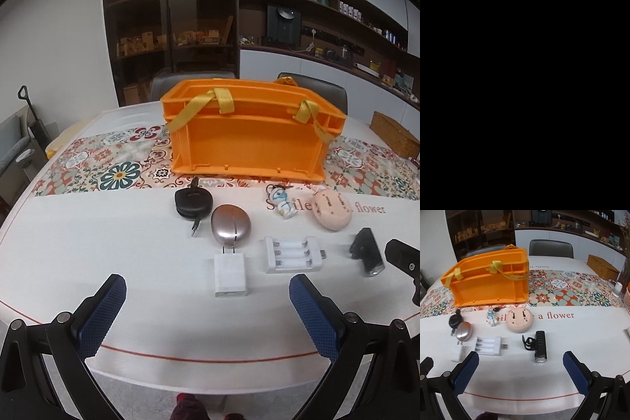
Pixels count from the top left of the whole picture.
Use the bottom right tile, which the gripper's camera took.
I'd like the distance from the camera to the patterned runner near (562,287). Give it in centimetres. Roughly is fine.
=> 40cm
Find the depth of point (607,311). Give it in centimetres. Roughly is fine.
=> 32cm
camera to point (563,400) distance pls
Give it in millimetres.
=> 151mm
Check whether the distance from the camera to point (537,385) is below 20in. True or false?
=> True
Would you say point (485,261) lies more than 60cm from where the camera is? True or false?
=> False
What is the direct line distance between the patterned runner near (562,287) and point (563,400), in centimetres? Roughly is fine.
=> 39cm
